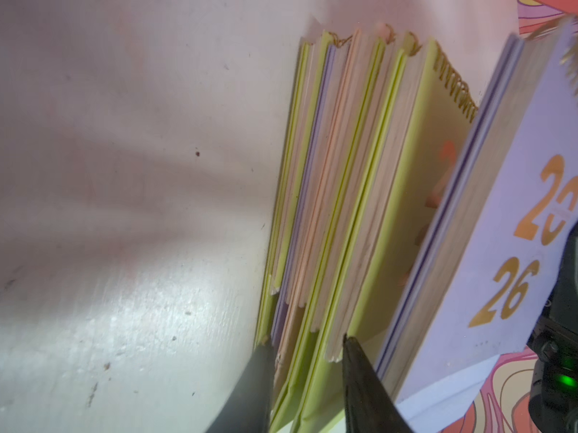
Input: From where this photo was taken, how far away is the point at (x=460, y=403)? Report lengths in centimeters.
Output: Approximately 15.3 cm.
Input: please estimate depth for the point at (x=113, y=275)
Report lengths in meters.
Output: Approximately 0.101 m.
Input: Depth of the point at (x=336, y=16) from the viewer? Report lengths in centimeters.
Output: Approximately 14.1 cm.
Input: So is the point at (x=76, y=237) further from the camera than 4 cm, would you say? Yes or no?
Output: Yes.
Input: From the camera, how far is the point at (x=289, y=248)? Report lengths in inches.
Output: Approximately 5.5 in.
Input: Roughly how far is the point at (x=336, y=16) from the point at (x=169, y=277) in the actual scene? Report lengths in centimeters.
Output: Approximately 16.3 cm.
